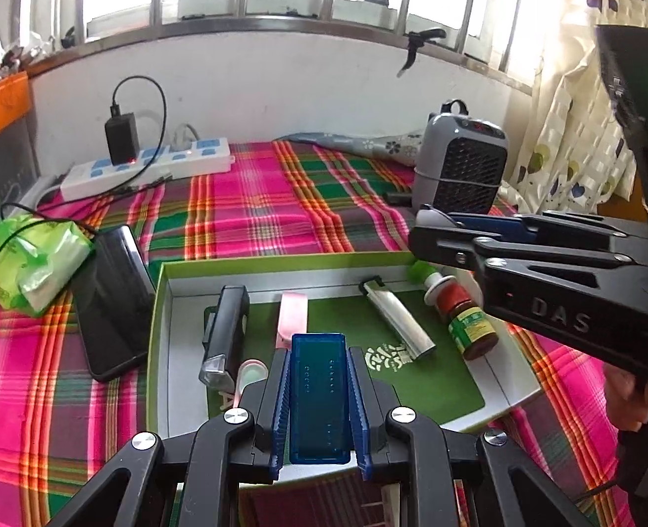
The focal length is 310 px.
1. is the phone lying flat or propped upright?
lying flat
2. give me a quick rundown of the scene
A bright plaid cloth covers a surface below some windows, with a shallow green and white box holding a few small items, including a small bottle and a silver tube. Around it are a phone, a power strip with a black plug-in adapter, a green plastic packet and a grey boxy device. Black gripper jaws reach in from the bottom, and another black gripper marked DAS is on the right.
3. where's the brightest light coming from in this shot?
the windows at the top
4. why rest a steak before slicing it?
so it keeps more of its juices
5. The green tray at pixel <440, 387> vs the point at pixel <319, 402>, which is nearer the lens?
The closer one is the point at pixel <319, 402>.
